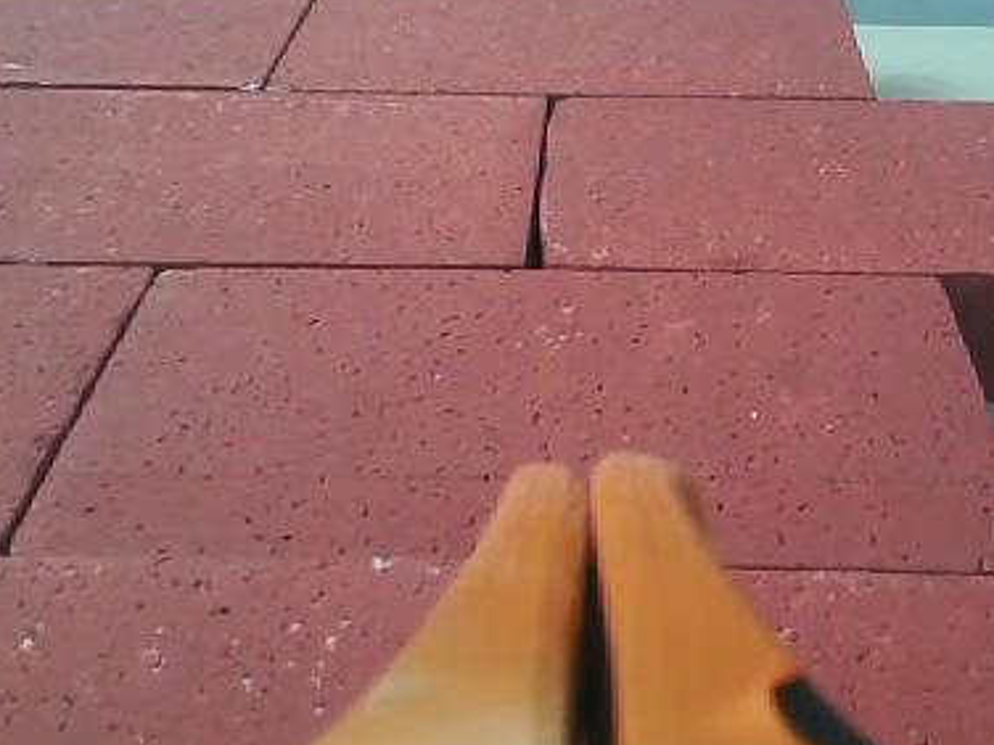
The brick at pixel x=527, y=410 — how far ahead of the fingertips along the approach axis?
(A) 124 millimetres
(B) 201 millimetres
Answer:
B
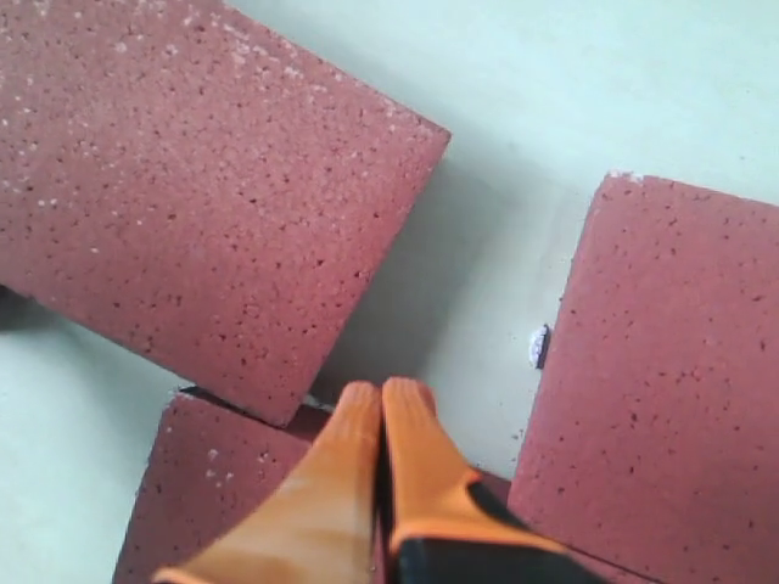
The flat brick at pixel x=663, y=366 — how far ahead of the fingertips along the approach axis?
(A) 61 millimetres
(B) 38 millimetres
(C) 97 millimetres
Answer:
A
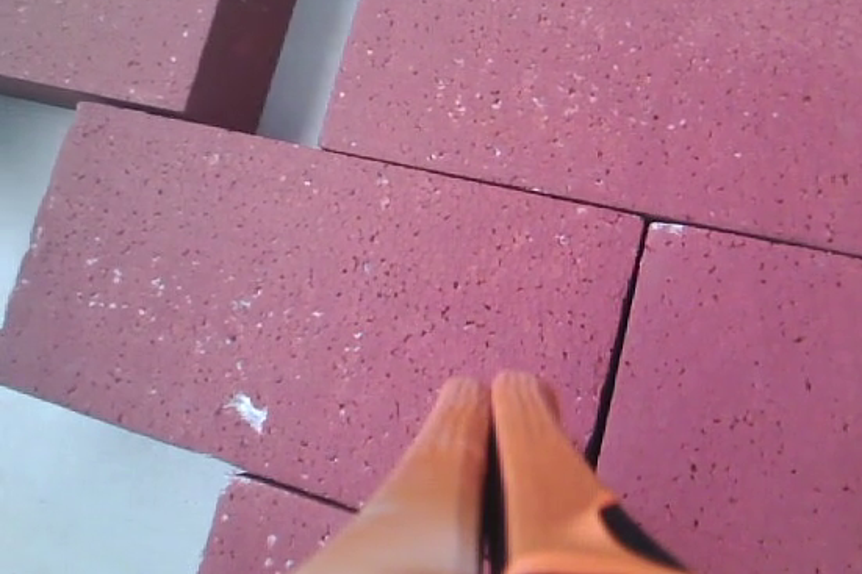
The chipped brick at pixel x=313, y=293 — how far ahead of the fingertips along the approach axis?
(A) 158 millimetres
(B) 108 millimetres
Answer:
A
